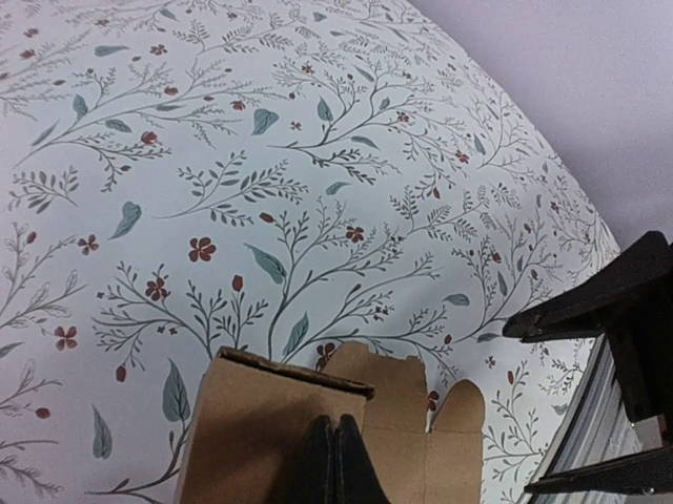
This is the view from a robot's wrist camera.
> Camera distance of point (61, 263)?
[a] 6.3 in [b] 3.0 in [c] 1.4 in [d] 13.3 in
[a]
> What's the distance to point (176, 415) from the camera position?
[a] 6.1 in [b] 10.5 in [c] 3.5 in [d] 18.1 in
[a]
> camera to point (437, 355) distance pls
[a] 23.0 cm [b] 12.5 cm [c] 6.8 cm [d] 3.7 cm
[a]
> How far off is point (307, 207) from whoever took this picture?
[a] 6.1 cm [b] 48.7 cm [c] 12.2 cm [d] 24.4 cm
[d]
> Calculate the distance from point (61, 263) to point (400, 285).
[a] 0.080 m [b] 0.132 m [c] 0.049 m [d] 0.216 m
[d]
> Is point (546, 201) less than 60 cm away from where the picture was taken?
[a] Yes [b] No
[a]
